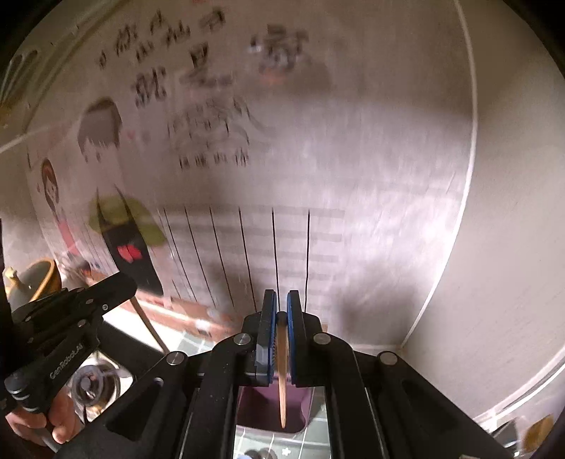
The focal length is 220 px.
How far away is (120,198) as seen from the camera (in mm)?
293

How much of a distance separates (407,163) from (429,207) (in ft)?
0.190

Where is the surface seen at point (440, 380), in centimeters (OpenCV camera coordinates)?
(19.3, 17.1, 17.0)

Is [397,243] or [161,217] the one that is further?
[161,217]

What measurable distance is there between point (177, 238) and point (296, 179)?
0.203 meters

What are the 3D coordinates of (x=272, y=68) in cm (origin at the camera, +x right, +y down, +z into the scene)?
(-0.9, -16.6, 16.2)

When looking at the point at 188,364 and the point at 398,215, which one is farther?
the point at 398,215

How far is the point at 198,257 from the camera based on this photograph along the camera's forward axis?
314mm

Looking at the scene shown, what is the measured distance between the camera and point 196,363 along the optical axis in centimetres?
6.7

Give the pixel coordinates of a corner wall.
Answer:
[494,247]

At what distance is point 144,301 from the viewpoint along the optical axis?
17.68 inches

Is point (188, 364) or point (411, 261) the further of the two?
point (411, 261)

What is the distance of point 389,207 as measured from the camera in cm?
21.1

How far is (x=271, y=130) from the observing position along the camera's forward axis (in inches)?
7.80

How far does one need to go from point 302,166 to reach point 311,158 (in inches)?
0.51

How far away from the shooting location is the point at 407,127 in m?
0.164

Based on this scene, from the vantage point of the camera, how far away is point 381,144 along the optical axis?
0.180 metres

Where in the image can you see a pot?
(32, 282)

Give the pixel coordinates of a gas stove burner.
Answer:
[88,385]

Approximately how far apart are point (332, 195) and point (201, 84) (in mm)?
191
